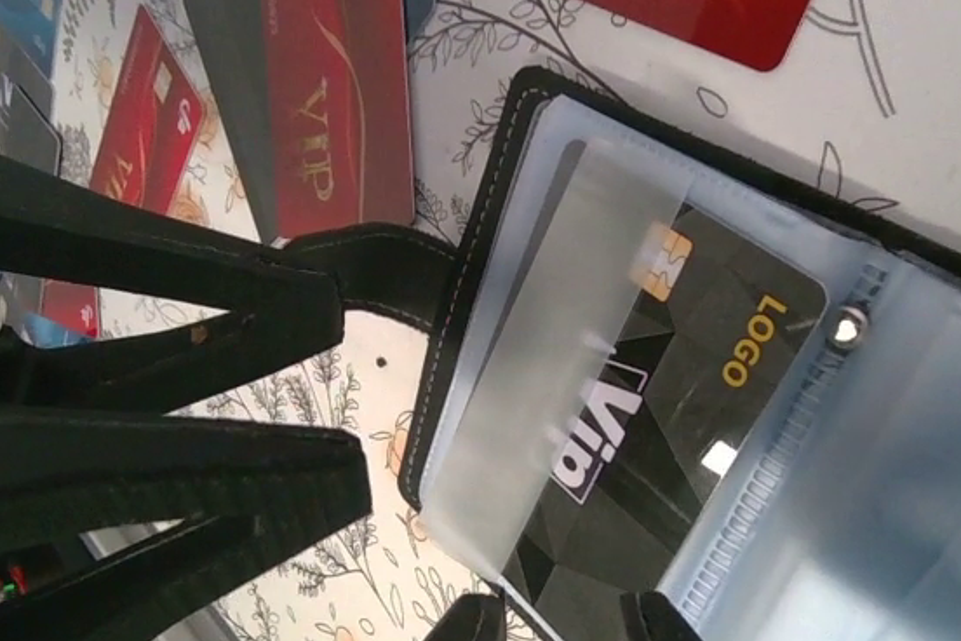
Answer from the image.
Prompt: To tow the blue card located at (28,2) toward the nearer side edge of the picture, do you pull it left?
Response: yes

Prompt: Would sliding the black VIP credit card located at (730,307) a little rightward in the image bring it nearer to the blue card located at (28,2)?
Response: no

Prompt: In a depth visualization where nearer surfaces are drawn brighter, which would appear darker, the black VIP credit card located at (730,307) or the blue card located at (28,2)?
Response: the blue card

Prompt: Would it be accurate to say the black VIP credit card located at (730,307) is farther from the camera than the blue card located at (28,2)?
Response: no

